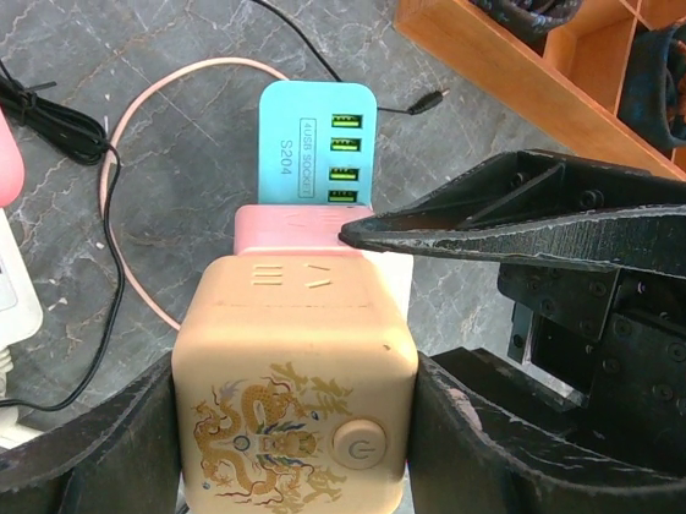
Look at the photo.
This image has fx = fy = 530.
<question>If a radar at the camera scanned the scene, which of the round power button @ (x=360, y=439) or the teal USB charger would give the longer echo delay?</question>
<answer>the teal USB charger</answer>
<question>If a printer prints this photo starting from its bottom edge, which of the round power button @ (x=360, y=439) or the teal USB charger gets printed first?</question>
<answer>the round power button</answer>
